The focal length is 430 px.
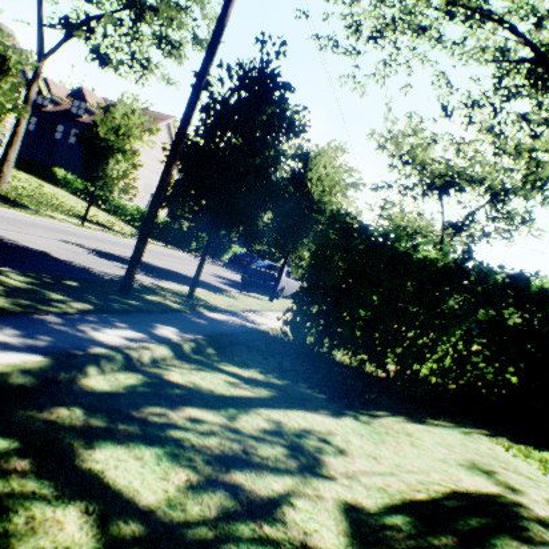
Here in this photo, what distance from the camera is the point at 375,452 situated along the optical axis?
4.92 m

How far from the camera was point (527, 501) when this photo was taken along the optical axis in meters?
4.01

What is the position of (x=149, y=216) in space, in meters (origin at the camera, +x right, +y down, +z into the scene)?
(-2.52, -1.18, 8.50)

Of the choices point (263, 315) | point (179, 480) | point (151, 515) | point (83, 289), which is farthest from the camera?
point (263, 315)

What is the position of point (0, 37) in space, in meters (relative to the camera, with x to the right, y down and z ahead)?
(-9.92, -8.56, 14.89)

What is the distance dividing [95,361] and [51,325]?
1033mm

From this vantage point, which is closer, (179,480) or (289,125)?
(179,480)

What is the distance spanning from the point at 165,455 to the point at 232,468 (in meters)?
0.54

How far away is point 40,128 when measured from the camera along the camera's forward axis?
44.5 m

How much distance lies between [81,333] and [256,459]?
286 centimetres

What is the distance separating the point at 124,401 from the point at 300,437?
1859 mm

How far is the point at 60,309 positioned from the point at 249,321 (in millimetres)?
5538

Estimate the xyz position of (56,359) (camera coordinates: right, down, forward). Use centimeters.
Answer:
(-219, 84, 428)

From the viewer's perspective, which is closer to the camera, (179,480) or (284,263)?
(179,480)

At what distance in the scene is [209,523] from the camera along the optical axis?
273 centimetres

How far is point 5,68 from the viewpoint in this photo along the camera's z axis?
14.8 metres

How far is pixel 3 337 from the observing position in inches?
171

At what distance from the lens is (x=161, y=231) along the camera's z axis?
34.3 meters

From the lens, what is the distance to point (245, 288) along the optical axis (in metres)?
20.5

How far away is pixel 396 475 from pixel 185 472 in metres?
2.21

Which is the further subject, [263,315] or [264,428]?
[263,315]

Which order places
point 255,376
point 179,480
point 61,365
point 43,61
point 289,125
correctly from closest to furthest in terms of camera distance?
point 179,480 → point 61,365 → point 255,376 → point 289,125 → point 43,61

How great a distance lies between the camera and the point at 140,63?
23.4m
